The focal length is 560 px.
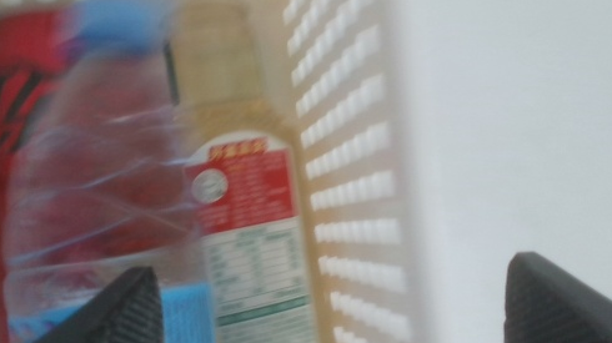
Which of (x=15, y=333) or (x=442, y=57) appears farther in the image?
(x=442, y=57)

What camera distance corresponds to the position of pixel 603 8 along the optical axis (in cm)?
33.8

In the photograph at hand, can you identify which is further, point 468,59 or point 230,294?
point 468,59

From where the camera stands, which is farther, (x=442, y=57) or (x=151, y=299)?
(x=442, y=57)

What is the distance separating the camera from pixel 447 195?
0.313 m

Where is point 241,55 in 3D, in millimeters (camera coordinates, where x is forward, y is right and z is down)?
(247, -28, -51)

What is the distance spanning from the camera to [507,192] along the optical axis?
1.040 feet

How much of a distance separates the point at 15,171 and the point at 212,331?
3.73 inches

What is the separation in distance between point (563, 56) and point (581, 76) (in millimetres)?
16

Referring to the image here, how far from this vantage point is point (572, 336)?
0.092 metres

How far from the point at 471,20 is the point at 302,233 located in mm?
178

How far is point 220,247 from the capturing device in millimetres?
221

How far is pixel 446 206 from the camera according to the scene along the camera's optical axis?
31.2 centimetres

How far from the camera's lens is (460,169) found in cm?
31.5

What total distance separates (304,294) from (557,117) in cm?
19.4

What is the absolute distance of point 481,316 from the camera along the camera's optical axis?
0.309 metres

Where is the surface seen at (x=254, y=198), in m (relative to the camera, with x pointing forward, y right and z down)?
(0.225, -0.021, 0.011)

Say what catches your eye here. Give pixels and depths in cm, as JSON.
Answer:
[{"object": "red can", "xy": [20, 72], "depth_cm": 22.8}, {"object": "yellow-drink bottle", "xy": [236, 185], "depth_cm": 22.5}]
